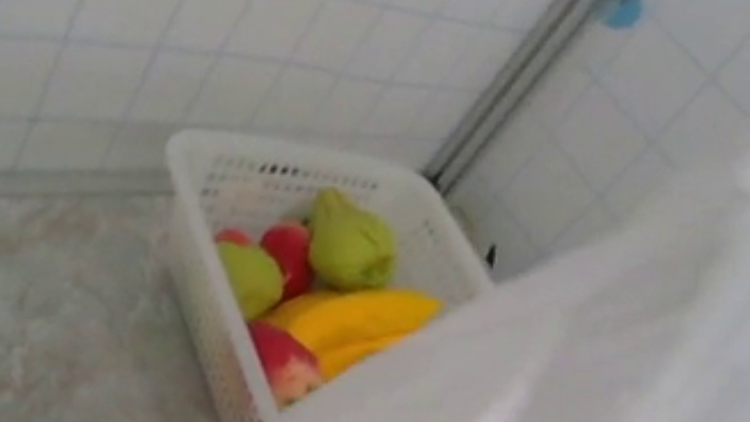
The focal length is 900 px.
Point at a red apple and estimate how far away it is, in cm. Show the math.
Position in the image: (285, 241)
Edge pixels: (279, 226), (306, 289)
Span in the image = √((306 − 279)² + (289 − 226)²) = 69 px
Physical span ≈ 5.7 cm
Depth = focal length × physical span ÷ span in the image = 900 × 5.7 ÷ 69 = 74.3 cm
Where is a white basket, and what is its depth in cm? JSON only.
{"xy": [248, 184], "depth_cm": 72.4}
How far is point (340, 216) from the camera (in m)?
0.712
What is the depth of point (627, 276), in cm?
24.5
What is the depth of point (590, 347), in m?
0.248
